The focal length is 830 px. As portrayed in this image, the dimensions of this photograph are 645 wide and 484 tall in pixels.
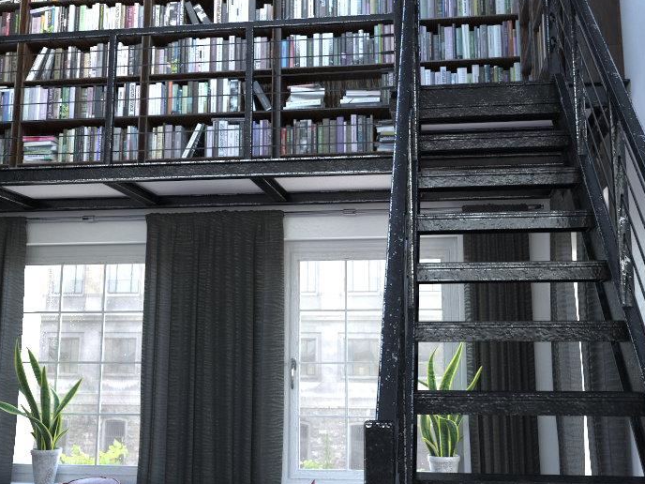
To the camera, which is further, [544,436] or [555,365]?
[544,436]

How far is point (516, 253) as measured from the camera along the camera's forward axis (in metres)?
5.21

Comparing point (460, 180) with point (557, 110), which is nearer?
point (460, 180)

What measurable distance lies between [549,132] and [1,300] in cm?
411

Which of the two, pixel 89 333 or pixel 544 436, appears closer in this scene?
pixel 544 436

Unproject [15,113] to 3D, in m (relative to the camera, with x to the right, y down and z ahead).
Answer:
(-2.10, -0.87, 5.64)

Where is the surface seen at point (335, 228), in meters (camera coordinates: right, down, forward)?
(0.08, -0.09, 5.48)

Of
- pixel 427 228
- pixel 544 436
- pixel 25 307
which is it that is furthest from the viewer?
pixel 25 307

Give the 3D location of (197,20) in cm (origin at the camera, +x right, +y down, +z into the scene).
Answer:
(-85, -150, 555)

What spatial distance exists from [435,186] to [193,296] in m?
2.93

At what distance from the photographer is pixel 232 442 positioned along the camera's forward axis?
5293 mm

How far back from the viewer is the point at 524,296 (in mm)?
5149

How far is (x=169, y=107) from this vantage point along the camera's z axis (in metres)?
5.49

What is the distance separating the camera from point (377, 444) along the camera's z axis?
1.18 metres

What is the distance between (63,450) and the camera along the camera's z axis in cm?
570

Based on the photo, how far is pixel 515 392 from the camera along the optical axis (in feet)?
6.55

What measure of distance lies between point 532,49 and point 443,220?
5.94ft

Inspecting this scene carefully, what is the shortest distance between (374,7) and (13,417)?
360 cm

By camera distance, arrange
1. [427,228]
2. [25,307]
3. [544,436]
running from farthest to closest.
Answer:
[25,307]
[544,436]
[427,228]

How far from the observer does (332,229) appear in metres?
5.48

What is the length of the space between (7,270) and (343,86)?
262cm

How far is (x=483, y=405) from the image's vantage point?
6.56 feet

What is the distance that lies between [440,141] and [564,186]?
472 mm
